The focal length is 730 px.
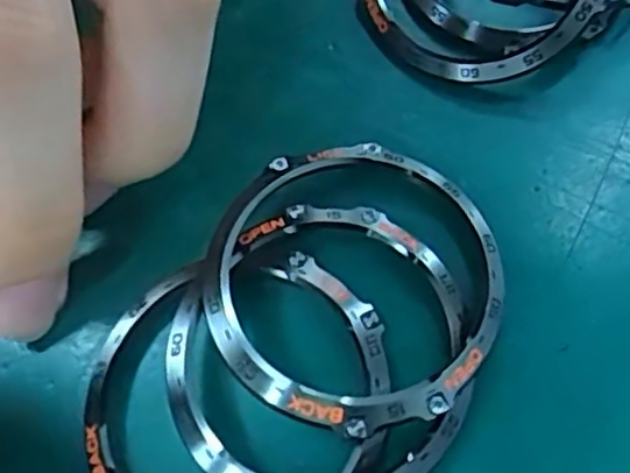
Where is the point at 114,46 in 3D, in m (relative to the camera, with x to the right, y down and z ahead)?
(-0.029, -0.028, 0.111)

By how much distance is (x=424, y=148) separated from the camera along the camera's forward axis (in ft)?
0.42

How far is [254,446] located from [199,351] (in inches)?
0.63

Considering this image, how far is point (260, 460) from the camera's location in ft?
0.36

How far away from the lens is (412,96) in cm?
13.3

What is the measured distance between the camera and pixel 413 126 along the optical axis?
132mm

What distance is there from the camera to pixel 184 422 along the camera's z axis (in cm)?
11.4

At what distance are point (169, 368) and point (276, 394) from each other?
1.8 cm

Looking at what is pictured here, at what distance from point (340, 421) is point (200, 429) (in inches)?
0.83

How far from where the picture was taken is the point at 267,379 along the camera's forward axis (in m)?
0.11

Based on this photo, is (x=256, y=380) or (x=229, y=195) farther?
(x=229, y=195)

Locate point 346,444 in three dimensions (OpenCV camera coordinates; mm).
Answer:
(5, 29, 108)

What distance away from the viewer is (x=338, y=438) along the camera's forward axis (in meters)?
0.11

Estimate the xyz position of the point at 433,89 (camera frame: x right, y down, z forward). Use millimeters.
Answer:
(22, -27, 132)

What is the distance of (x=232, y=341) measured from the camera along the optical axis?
0.370ft

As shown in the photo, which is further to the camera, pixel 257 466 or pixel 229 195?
pixel 229 195

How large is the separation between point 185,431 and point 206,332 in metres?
0.01

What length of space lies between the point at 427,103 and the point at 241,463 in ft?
0.22

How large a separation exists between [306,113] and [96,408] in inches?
2.36

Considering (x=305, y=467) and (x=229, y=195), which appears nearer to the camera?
(x=305, y=467)

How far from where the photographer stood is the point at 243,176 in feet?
0.43
